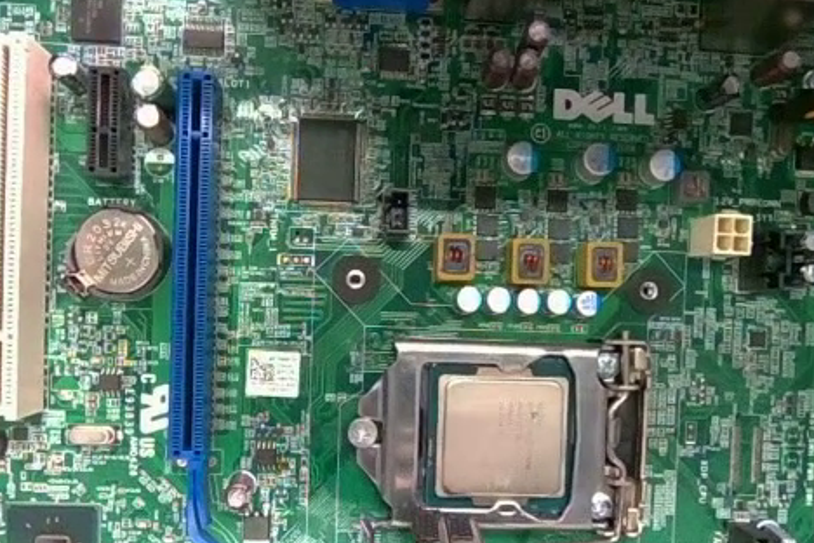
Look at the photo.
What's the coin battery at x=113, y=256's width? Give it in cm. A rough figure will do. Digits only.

2

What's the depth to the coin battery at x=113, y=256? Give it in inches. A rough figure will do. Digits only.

6

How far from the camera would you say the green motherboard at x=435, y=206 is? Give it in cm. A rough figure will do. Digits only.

17

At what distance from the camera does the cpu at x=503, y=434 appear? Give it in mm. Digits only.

170

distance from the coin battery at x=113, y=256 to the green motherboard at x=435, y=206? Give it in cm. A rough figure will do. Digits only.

8

